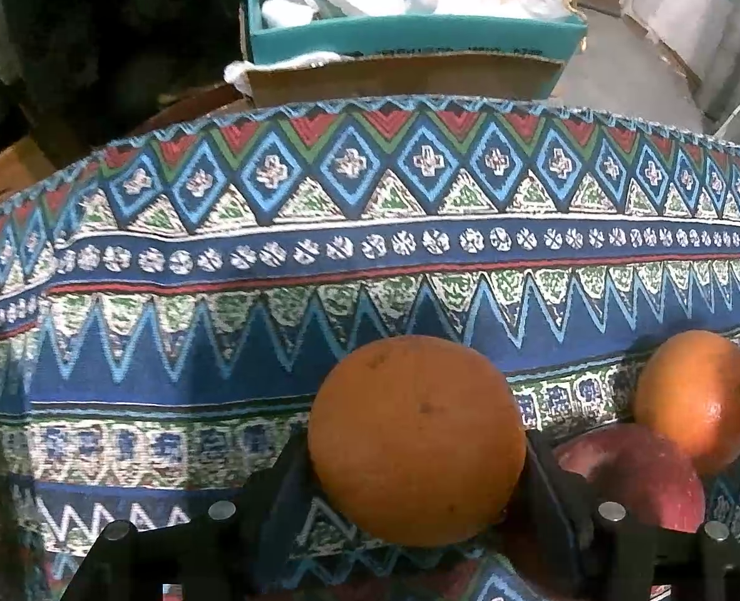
> Locate the red apple and estimate the distance from the camera (m). (Use "skip" if it's out of view.)
637,483, 0.085 metres
> How much distance separates the camera from point 503,139, in m? Number only.
0.176
> What distance separates point 504,276 from the camera, in m? Number only.
0.166
